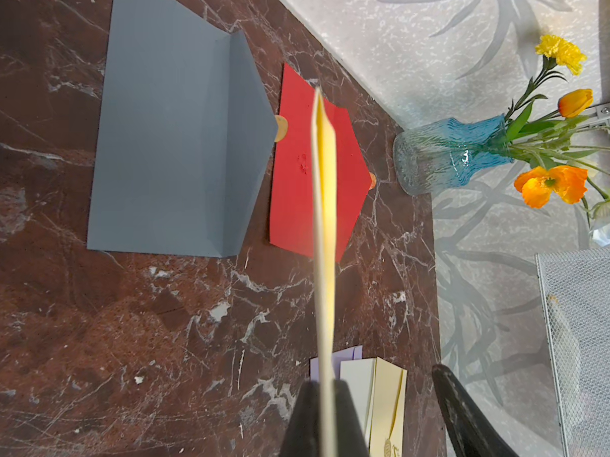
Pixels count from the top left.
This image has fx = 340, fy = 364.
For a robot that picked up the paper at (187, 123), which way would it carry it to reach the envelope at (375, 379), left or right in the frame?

right

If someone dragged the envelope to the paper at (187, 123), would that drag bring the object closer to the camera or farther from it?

closer

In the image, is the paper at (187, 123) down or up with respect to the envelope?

up

